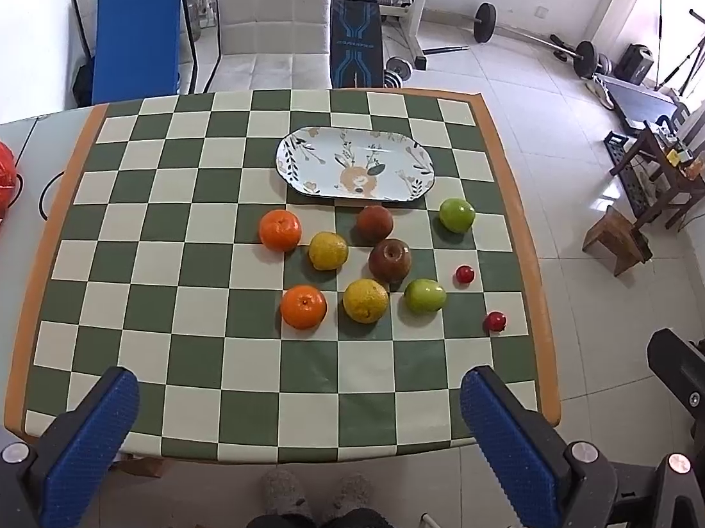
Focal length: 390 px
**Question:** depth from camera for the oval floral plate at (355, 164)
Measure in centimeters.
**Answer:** ~66.4 cm

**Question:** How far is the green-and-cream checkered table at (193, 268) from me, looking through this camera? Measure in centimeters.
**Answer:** ~57.8 cm

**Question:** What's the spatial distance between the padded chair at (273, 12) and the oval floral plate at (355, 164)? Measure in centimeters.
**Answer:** ~83.6 cm

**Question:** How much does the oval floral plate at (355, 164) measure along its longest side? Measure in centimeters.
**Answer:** ~27.5 cm

